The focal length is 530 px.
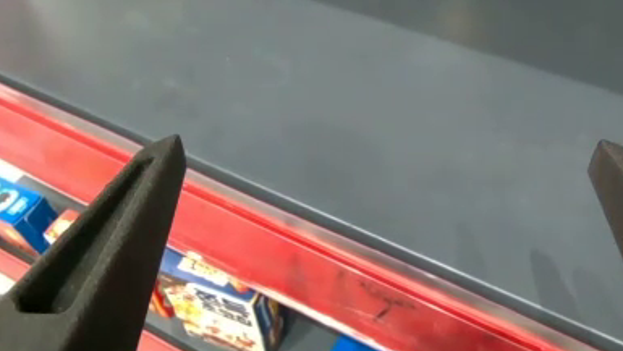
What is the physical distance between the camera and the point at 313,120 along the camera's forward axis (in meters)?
0.291

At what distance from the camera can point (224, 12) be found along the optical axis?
35.0 cm

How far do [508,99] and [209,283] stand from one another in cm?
29.2

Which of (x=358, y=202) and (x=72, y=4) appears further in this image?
(x=72, y=4)

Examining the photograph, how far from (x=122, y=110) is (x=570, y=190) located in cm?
23.9

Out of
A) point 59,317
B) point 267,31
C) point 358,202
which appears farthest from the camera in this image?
point 267,31

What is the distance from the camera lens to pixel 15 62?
12.73 inches

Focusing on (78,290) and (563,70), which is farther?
(563,70)

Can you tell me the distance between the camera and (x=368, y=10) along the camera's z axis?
34.7 cm

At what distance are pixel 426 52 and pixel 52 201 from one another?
546 mm

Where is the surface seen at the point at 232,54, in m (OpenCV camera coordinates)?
(-0.047, -0.074, 0.326)

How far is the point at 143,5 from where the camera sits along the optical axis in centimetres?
35.6

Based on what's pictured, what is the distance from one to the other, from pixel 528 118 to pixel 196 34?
208 mm

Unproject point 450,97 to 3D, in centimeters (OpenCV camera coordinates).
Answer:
(8.1, -4.5, 29.6)

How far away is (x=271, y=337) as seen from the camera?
513mm

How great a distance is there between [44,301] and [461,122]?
0.240 meters

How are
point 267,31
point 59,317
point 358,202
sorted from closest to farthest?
point 59,317 → point 358,202 → point 267,31

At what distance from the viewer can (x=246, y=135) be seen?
0.285m

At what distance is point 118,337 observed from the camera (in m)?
0.089

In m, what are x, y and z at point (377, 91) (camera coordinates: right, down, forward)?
(0.039, -0.049, 0.304)

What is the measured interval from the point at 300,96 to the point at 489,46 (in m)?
0.126

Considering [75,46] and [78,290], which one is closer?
[78,290]

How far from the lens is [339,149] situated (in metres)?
0.276
